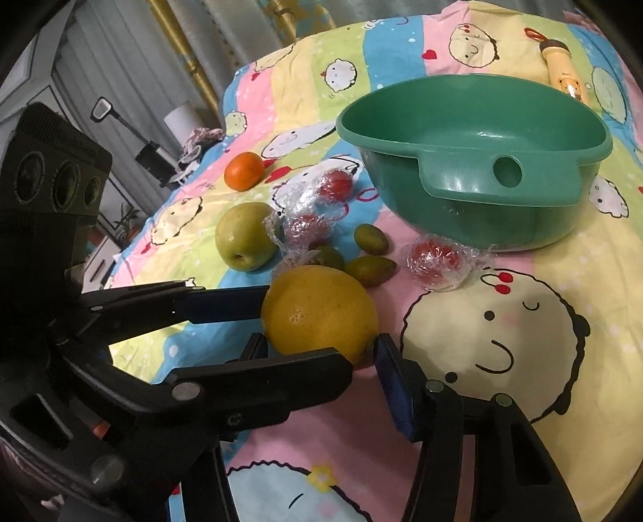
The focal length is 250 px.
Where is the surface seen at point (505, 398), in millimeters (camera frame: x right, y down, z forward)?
(67, 44, 62)

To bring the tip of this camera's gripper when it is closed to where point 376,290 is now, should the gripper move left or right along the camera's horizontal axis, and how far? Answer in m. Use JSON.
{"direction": "right", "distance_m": 0.034}

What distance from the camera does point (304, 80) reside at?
1.410 ft

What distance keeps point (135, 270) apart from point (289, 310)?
1.349 feet

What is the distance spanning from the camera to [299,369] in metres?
0.065

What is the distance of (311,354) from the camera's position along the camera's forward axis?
0.227ft

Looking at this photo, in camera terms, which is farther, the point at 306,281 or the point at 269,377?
the point at 306,281

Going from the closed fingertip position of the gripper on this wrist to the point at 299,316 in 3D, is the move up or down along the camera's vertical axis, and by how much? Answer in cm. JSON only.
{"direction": "up", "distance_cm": 1.8}

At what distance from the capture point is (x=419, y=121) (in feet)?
0.676

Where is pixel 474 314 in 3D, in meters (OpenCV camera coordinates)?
(0.081, 0.021, 0.111)

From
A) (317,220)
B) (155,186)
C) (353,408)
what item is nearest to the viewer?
(353,408)

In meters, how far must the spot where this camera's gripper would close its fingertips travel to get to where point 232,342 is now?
0.074

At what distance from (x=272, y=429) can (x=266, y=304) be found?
0.227 feet

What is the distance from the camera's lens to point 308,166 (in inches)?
12.18

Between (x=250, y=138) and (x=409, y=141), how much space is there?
480mm

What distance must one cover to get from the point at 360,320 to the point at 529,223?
9.4 cm

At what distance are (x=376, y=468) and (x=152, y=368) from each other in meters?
0.207

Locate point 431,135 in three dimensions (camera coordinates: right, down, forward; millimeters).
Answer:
(118, -146, 212)

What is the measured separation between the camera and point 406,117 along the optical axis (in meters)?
0.203

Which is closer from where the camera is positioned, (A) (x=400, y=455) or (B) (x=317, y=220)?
(A) (x=400, y=455)

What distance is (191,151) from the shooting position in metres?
0.667

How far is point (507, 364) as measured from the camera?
8.6cm

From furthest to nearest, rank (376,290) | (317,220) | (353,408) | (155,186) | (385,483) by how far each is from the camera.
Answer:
(155,186) → (317,220) → (376,290) → (353,408) → (385,483)

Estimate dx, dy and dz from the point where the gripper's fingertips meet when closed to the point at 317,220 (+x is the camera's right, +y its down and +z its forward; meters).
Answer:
(-0.003, -0.077, 0.054)

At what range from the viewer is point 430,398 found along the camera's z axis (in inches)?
2.70

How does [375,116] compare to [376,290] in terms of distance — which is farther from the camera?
[375,116]

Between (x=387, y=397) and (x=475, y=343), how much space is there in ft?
0.172
